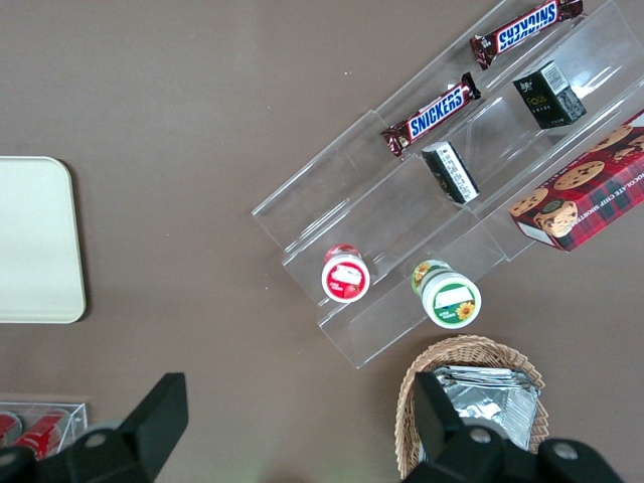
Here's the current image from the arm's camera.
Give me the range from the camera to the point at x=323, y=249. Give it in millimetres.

about 586 mm

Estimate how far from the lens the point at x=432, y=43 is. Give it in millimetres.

about 553 mm

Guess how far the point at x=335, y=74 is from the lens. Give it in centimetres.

about 55.9 cm

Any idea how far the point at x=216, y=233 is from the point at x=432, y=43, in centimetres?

about 41.0 cm

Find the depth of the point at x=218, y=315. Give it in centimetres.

about 62.8 cm

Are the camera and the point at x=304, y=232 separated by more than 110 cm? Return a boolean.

false

